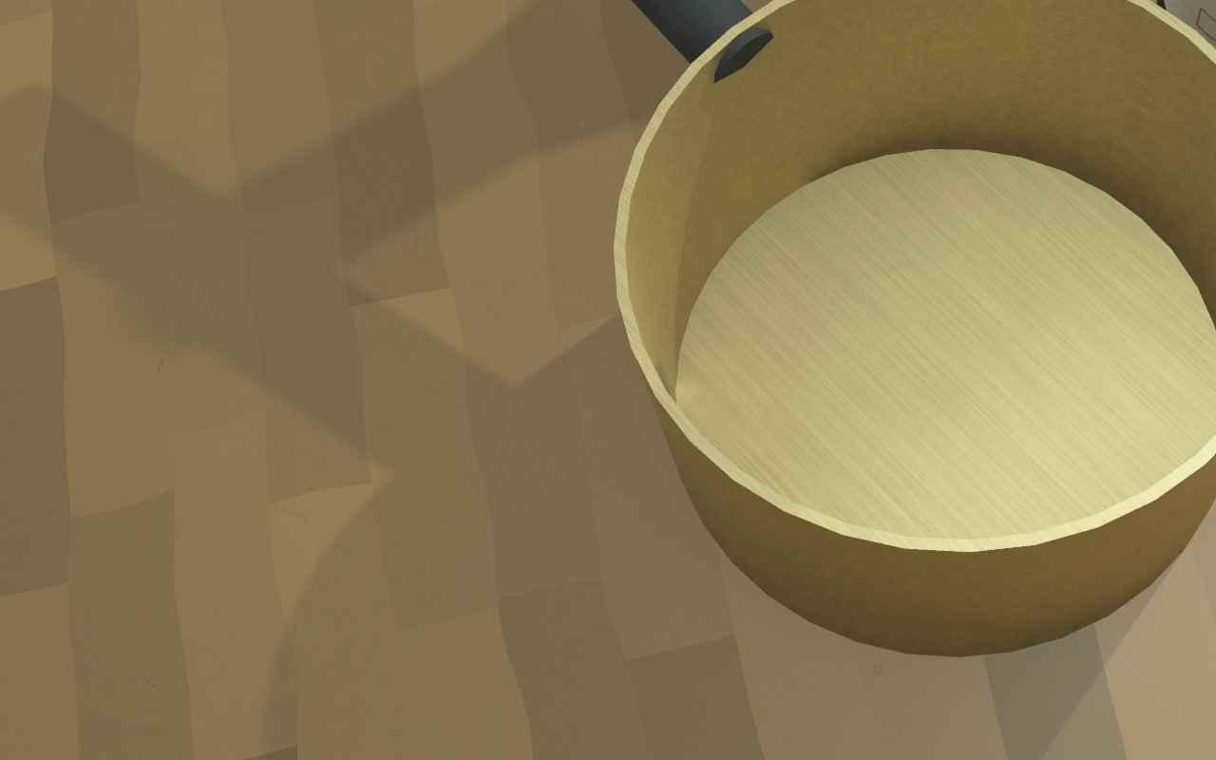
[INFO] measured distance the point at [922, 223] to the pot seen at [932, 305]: 2.8 centimetres.
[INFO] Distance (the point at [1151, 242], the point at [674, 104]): 16.1 centimetres.
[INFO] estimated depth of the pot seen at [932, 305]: 55.6 centimetres.
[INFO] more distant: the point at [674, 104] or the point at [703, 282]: The point at [703, 282].
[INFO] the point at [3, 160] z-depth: 63.5 centimetres.
